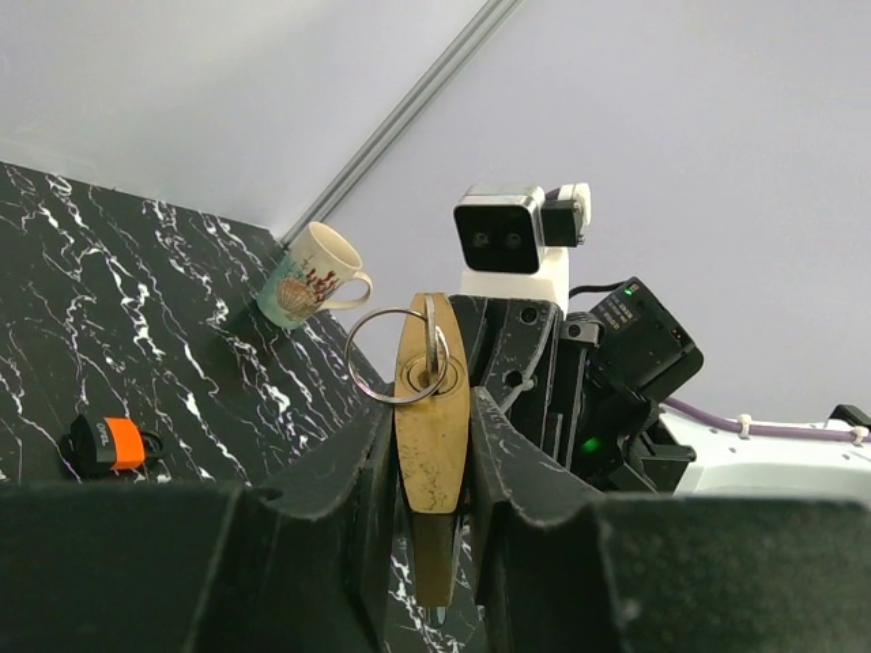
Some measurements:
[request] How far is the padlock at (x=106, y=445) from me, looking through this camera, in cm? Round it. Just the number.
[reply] 40
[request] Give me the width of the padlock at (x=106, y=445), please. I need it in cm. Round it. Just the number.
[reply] 4
